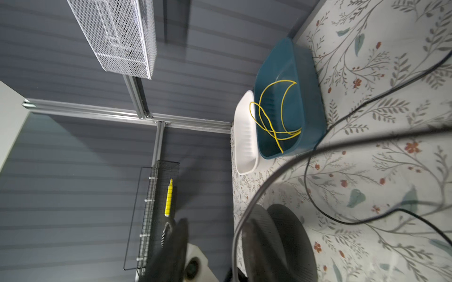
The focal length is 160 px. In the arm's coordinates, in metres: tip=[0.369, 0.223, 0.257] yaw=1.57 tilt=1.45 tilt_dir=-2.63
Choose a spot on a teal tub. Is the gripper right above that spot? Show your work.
Teal tub: at (315, 117)
Going straight down, the gripper lands: right of the image
Offset right in the image ~ -0.064 m
Offset up in the image ~ 0.173 m
Image right, in the arm's axes = (cos(yaw), sin(yaw)) = (cos(1.57), sin(1.57)) = (0.001, 1.000)
Image up, in the arm's axes = (-sin(yaw), cos(yaw)) = (-1.000, 0.001)
Move = offset right * image right + offset up * image up = -0.064 * (0.001, 1.000) + 0.173 * (-1.000, 0.001) = (-0.173, -0.064) m
Goal = tip + move = (0.369, 0.223) + (-0.173, -0.064) = (0.196, 0.159) m
Length of the move = sqrt((-0.173)**2 + (-0.064)**2) = 0.184 m
Lined up (within 0.02 m)? 0.184 >= 0.02, so no
